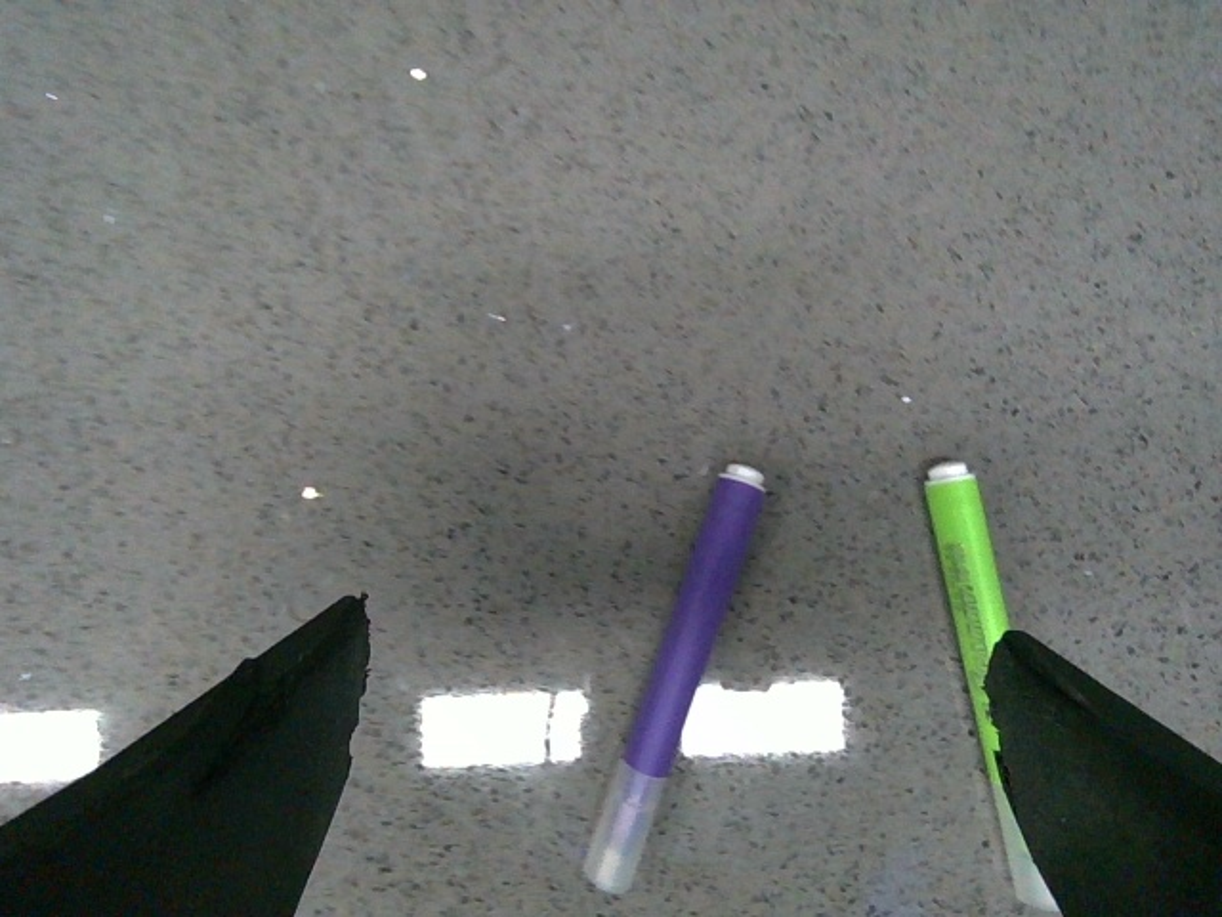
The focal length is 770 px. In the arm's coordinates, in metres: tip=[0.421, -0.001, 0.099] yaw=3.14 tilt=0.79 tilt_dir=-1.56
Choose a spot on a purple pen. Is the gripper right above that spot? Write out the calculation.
Purple pen: pixel (718, 553)
Where the gripper would land: (636, 655)
Offset right in the picture ~ 0.024 m
Offset up in the picture ~ 0.031 m
Picture right, in the arm's axes = (cos(yaw), sin(yaw)) = (cos(3.14), sin(3.14)) = (-1.000, 0.002)
Picture up, in the arm's axes = (-sin(yaw), cos(yaw)) = (-0.002, -1.000)
Move = offset right * picture right + offset up * picture up = 0.024 * (-1.000, 0.002) + 0.031 * (-0.002, -1.000) = (-0.024, -0.031) m
Target = tip + move = (0.421, -0.001) + (-0.024, -0.031) = (0.397, -0.032) m
Length of the move = sqrt((-0.024)**2 + (-0.031)**2) = 0.039 m
Lined up (within 0.02 m)? 0.039 >= 0.02, so no
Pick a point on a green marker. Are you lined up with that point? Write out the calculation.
Green marker: pixel (951, 491)
Where the gripper would land: (636, 655)
Offset right in the picture ~ 0.098 m
Offset up in the picture ~ 0.051 m
Picture right, in the arm's axes = (cos(yaw), sin(yaw)) = (cos(3.14), sin(3.14)) = (-1.000, 0.002)
Picture up, in the arm's axes = (-sin(yaw), cos(yaw)) = (-0.002, -1.000)
Move = offset right * picture right + offset up * picture up = 0.098 * (-1.000, 0.002) + 0.051 * (-0.002, -1.000) = (-0.098, -0.051) m
Target = tip + move = (0.421, -0.001) + (-0.098, -0.051) = (0.323, -0.052) m
Length of the move = sqrt((-0.098)**2 + (-0.051)**2) = 0.110 m
Lined up (within 0.02 m)? 0.110 >= 0.02, so no
